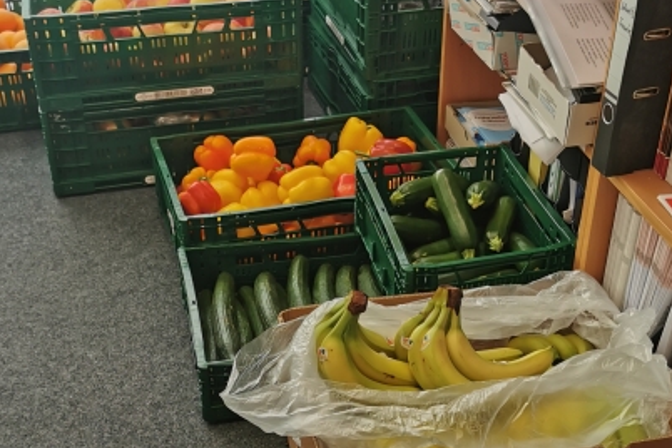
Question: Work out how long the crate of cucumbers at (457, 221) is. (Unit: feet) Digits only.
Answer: 1.3

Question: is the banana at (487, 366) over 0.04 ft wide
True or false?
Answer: true

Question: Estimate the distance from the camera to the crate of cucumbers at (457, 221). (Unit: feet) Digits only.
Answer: 9.5

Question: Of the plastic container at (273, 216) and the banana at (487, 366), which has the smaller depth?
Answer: banana

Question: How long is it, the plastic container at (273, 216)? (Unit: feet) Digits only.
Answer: 1.9

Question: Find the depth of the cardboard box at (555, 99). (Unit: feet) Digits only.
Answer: 8.4

